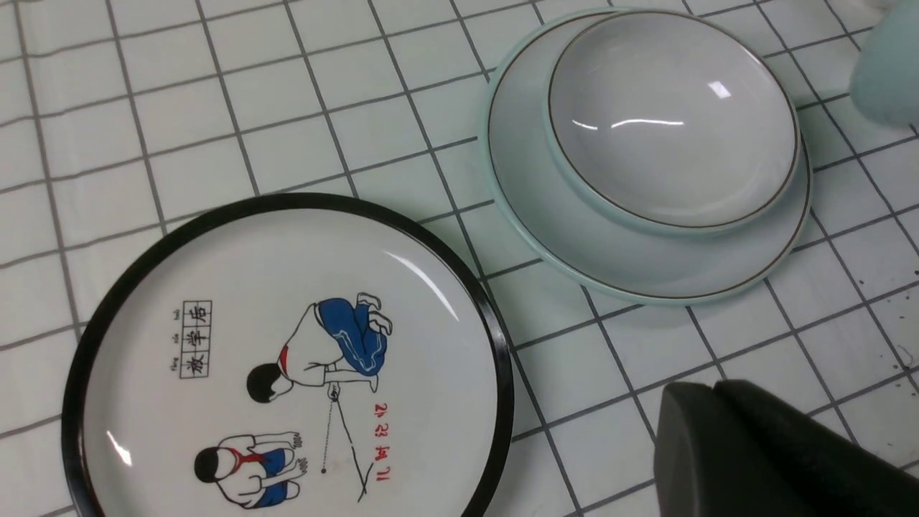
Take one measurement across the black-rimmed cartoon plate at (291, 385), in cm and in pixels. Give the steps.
Actual size ≈ 18.6 cm
Opposite edges: (76, 355), (507, 355)
Size in pixels = 507 - 76 = 431 px
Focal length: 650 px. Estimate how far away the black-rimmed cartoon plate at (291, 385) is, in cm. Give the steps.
Depth = focal length · actual size / size in pixels = 650 · 18.6 / 431 = 28.1 cm
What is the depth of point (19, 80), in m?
0.343
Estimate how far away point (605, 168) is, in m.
0.344
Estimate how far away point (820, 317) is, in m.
0.345
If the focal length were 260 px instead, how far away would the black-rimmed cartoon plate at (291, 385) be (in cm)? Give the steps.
Depth = focal length · actual size / size in pixels = 260 · 18.6 / 431 = 11.2 cm
